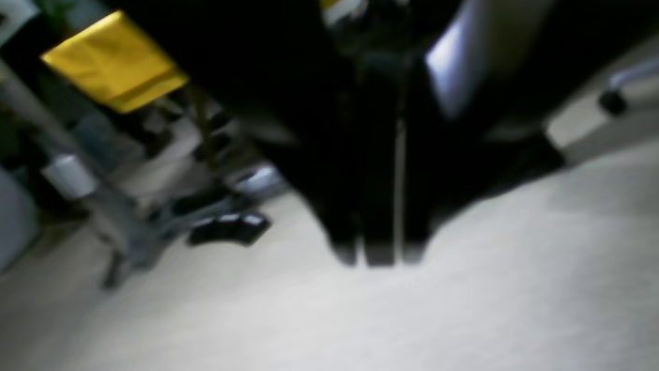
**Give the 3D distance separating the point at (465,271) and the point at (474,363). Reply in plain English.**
The distance from the point at (465,271) to the point at (474,363) is 23 centimetres.

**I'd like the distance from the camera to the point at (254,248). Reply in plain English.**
In this image, the depth of the point at (254,248) is roughly 163 centimetres.

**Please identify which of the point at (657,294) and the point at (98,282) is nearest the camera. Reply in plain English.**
Weighing the point at (657,294) against the point at (98,282) for camera distance, the nearer is the point at (657,294).

